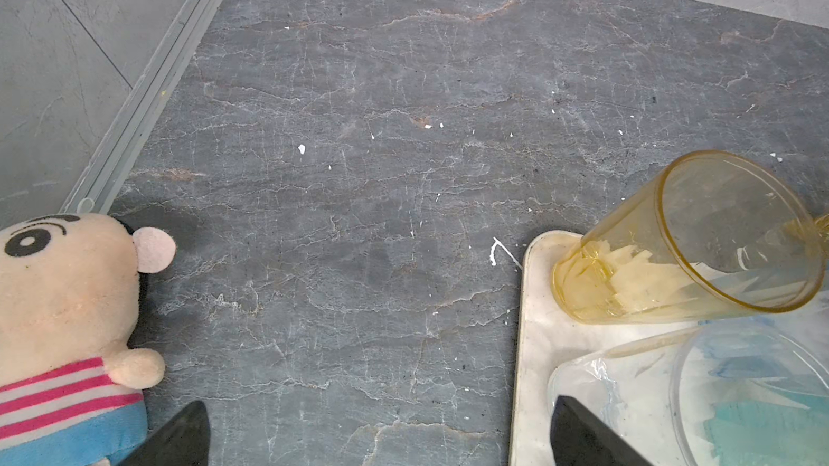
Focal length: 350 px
<question>how far is the plush doll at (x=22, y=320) away from the gripper tips</question>
<answer>That's about 9.0 inches.</answer>
